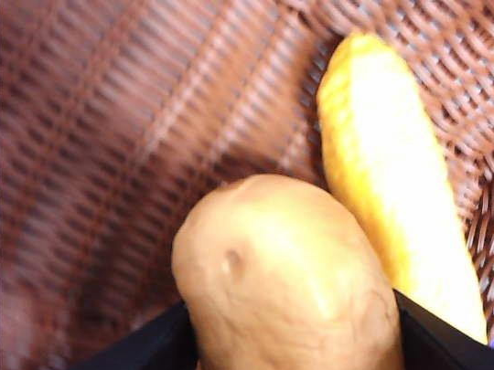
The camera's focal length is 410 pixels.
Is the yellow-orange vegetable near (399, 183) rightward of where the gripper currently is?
Yep
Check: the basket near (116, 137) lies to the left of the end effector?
Yep
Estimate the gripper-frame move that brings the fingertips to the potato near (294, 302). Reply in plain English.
Roughly 0 mm to the left, 24 mm up and 38 mm back.
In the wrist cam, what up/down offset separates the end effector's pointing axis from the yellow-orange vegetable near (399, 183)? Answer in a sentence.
Offset is 34 mm up.
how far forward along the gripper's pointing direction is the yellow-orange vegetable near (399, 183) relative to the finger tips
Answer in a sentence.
That'd be 23 mm.
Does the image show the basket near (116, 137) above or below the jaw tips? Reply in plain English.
In the image, the basket near (116, 137) is above the jaw tips.
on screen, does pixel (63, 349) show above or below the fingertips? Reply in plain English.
Pixel (63, 349) appears below the fingertips in the image.
